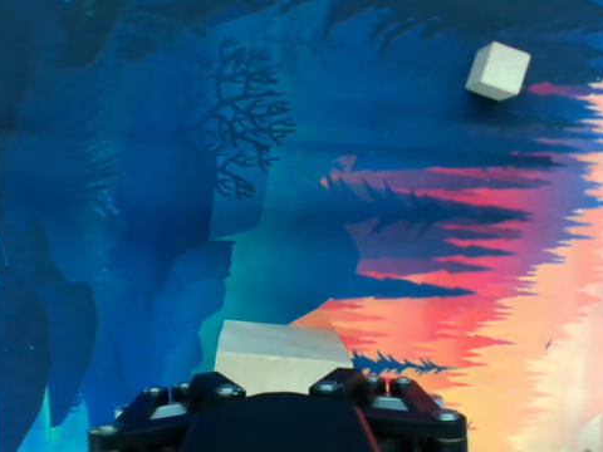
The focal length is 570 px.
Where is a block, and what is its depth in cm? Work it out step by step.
Pixel: (500, 63)
Edge pixels: (474, 63), (523, 80)
Apparent span = √((523 − 474)² + (80 − 63)²) = 52 px
Actual span ≈ 2.5 cm
Distance from the camera = focal length × actual span / apparent span = 570 × 2.5 / 52 = 27.4 cm
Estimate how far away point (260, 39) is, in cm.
28.7
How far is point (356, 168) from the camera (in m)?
0.295
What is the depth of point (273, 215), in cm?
29.5
